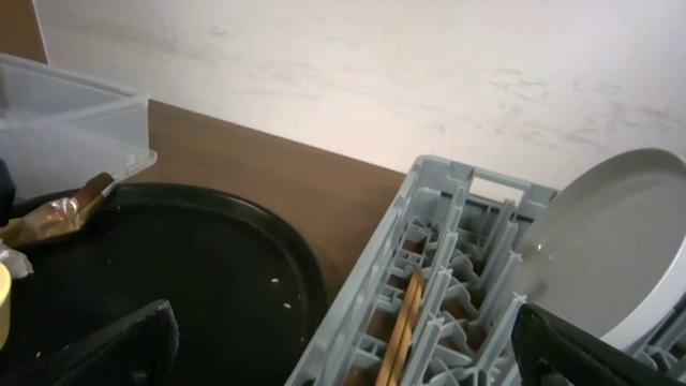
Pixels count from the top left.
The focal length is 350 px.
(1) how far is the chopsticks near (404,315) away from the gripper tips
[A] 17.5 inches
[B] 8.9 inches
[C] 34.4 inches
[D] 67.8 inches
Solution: B
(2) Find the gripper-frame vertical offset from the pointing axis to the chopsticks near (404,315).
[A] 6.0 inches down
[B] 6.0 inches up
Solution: A
